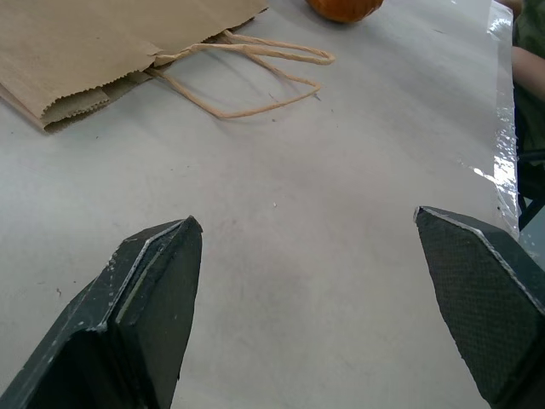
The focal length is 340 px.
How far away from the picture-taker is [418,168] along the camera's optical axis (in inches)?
9.37

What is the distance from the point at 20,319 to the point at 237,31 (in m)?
0.239

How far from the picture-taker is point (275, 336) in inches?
5.41

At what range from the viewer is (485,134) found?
0.999 feet

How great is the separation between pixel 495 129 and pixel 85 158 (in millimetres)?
342

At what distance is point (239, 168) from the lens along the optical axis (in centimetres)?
18.4

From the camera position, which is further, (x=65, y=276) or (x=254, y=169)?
(x=254, y=169)

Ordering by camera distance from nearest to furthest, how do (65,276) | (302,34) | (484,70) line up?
(65,276) → (302,34) → (484,70)

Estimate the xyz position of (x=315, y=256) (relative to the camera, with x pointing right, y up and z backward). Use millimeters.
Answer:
(21, -25, -166)

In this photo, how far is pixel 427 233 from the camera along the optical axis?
9.7 centimetres

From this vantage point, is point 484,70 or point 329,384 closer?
point 329,384

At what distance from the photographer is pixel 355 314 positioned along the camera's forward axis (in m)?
0.154

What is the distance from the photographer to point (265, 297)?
0.477ft

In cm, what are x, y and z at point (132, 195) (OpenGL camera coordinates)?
(-6.4, 0.4, -15.3)

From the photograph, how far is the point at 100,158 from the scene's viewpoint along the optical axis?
0.158 metres

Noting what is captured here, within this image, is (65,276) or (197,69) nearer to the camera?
(65,276)

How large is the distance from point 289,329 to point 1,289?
0.352 feet

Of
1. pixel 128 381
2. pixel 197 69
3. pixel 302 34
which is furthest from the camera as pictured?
pixel 302 34

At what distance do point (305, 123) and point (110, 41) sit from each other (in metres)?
0.124

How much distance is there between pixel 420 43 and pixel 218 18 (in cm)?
24.6

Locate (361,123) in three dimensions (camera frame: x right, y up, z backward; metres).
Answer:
(0.064, 0.059, -0.245)

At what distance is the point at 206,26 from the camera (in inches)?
9.28

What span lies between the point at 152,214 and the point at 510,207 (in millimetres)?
254
